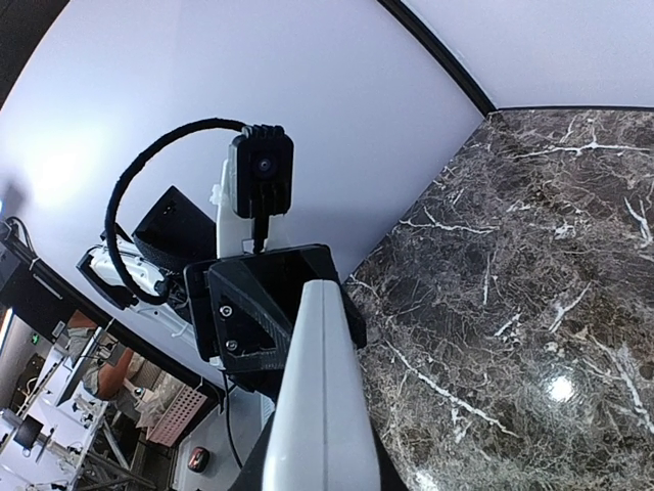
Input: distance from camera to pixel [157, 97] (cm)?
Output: 64.0
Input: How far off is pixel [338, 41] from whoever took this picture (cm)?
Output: 67.0
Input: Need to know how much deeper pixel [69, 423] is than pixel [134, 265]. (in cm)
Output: 234.2
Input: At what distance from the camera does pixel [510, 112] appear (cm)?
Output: 64.4
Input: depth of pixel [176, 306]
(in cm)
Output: 33.9
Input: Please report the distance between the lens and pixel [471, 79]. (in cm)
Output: 71.6
